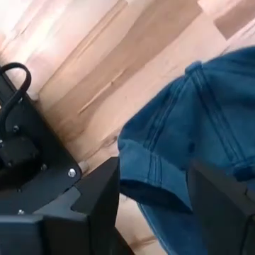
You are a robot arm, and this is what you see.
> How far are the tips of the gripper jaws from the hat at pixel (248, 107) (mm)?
129
